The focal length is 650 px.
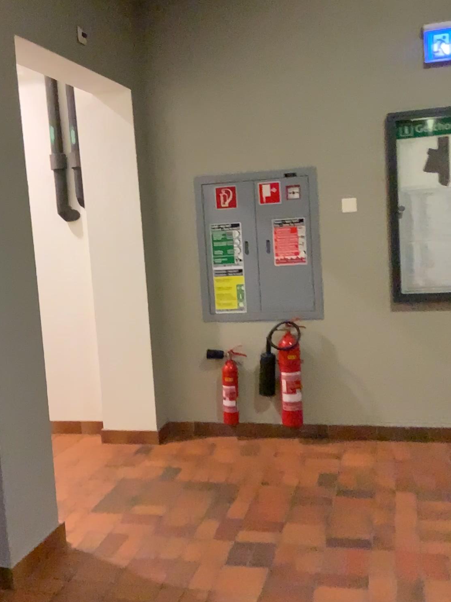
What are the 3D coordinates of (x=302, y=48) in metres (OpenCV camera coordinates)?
(0.47, -1.54, 3.92)

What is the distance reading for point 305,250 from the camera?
4084 millimetres

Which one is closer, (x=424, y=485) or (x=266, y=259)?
(x=424, y=485)

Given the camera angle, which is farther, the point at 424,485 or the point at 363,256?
the point at 363,256

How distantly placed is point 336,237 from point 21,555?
8.14ft

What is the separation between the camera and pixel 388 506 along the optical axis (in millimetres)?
3164

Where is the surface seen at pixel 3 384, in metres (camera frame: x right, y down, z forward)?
(-0.90, 0.34, 2.64)

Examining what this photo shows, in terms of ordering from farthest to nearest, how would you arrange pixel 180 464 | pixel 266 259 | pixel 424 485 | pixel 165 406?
pixel 165 406 → pixel 266 259 → pixel 180 464 → pixel 424 485

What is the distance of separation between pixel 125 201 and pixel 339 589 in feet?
8.62

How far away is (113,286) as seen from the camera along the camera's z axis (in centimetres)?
425

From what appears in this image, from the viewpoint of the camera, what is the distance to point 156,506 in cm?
332

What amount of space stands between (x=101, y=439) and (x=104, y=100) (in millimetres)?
2230

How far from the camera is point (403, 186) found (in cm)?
388

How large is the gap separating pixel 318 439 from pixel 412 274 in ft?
3.88

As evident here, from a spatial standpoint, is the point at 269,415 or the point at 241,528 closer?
the point at 241,528

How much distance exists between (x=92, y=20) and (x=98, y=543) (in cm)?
270

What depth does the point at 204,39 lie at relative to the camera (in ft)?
13.4

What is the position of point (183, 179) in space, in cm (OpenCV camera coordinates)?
(-27, -79, 423)

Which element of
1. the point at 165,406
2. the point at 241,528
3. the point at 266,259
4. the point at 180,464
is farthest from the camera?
the point at 165,406

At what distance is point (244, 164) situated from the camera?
4121 mm

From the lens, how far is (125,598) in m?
2.53

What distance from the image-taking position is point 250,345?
4.26 metres

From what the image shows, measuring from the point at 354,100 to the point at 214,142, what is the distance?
0.91m
